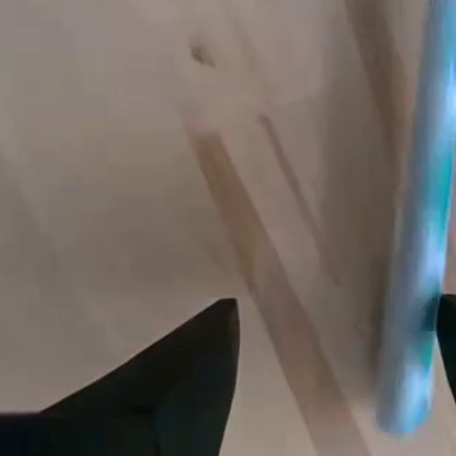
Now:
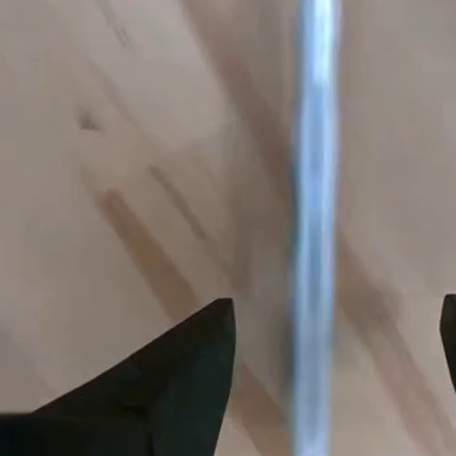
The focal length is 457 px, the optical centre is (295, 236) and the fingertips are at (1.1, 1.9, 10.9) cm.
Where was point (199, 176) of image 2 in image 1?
[309, 131]
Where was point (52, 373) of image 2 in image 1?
[121, 338]
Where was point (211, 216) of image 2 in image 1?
[312, 181]
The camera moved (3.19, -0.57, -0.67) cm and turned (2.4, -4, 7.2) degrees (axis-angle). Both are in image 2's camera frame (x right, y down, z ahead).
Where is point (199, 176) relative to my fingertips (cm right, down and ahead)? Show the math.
Match in image 1: (309, 131)
Lens distortion: small
Corrected for the turn = (309, 131) rotated by (-2.4, 4, -7.2) degrees = (329, 148)
Disparity in x = 329 - 199 = 130 px
Pixels from centre = 329 - 295 = 34 px
Depth = (focal length · move right - pixels from centre · move ahead) / disparity = (457 · 3.19 - 34 · (-0.67)) / 130 = (1457.83 - (-22.78)) / 130 = 1480.61 / 130 = 11.4 cm
Right of the camera = (x - centre x) · depth / focal length = (199 - 295) · 11.4 / 457 = -2.4 cm
Down from the camera = (y - centre y) · depth / focal length = (176 - 236) · 11.4 / 457 = -1.5 cm
Offset = (right, down, depth) - fingertips = (-2.4, -1.5, 11.4) - (1.1, 1.9, 10.9) = (-3.5, -3.4, 0.5) cm
Between the fingers? no
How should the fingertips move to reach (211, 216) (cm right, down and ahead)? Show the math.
Match in image 1: (312, 181)
Lens distortion: small
Corrected for the turn = (312, 181) rotated by (-2.4, 4, -7.2) degrees = (338, 196)
Disparity in x = 338 - 211 = 127 px
Pixels from centre = 338 - 295 = 43 px
Depth = (focal length · move right - pixels from centre · move ahead) / disparity = (457 · 3.19 - 43 · (-0.67)) / 127 = (1457.83 - (-28.81)) / 127 = 1486.64 / 127 = 11.7 cm
Right of the camera = (x - centre x) · depth / focal length = (211 - 295) · 11.7 / 457 = -2.2 cm
Down from the camera = (y - centre y) · depth / focal length = (216 - 236) · 11.7 / 457 = -0.5 cm
Offset = (right, down, depth) - fingertips = (-2.2, -0.5, 11.7) - (1.1, 1.9, 10.9) = (-3.3, -2.4, 0.8) cm
Between the fingers? no
